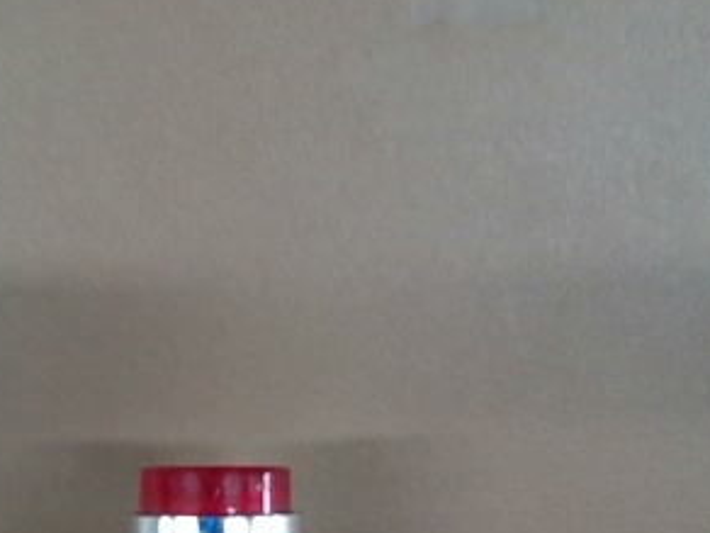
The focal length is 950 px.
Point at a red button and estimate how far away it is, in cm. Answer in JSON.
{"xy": [168, 490], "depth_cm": 13.8}
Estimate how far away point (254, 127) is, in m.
0.169
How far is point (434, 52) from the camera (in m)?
0.168
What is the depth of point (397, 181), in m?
0.172
